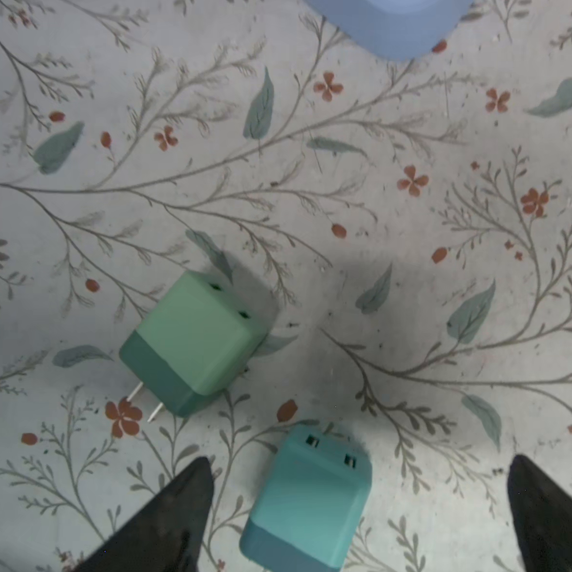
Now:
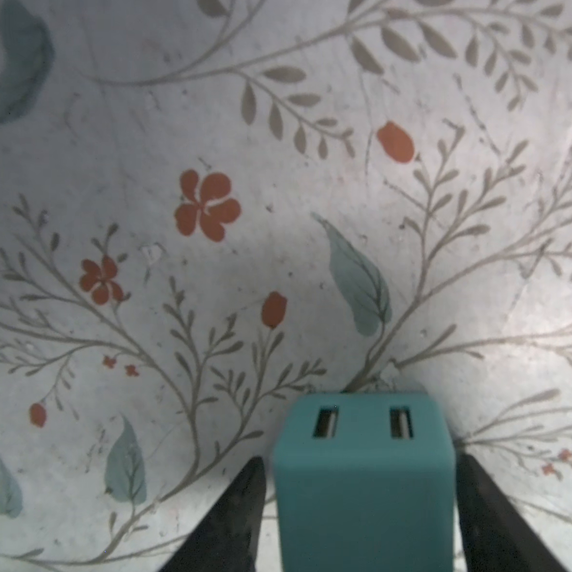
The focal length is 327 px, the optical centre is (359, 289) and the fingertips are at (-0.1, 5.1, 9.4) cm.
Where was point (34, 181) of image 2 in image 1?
[532, 143]
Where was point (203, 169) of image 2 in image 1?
out of view
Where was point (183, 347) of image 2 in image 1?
[558, 257]
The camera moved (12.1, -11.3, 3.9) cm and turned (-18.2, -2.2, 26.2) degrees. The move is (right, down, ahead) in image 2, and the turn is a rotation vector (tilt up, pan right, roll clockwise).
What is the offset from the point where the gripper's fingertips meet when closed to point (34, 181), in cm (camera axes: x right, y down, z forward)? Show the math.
Match in image 1: (532, 143)
Lens distortion: small
Without the rotation = (532, 143) rotated by (18.2, 2.2, -26.2) degrees = (464, -104)
Parallax in x = 464 − 34 = 430 px
Pixels from centre = 464 − 359 = 105 px
Depth = (focal length × move right − pixels from centre × move ahead) / parallax = (327 × 12.1 − 105 × 3.9) / 430 = (3956.7 − 409.5) / 430 = 3547.2 / 430 = 8.2 cm
Right of the camera = (x − centre x) × depth / focal length = (34 − 359) × 8.2 / 327 = -8.1 cm
Down from the camera = (y − centre y) × depth / focal length = (181 − 289) × 8.2 / 327 = -2.7 cm
From the fingertips = (right, down, depth) − fingertips = (-8.1, -2.7, 8.2) − (-0.1, 5.1, 9.4) = (-8.0, -7.8, -1.2) cm
Is that point where the fingertips would close? no
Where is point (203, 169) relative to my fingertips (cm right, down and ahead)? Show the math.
Match in image 1: out of view, so can't triangulate
Estimated depth ≈ 7.8 cm
Right of the camera ≈ -3.7 cm
Down from the camera ≈ -2.7 cm
From the fingertips = (right, down, depth) − fingertips = (-3.7, -2.7, 7.8) − (-0.1, 5.1, 9.4) = (-3.6, -7.8, -1.6) cm
Is that point where the fingertips would close? no
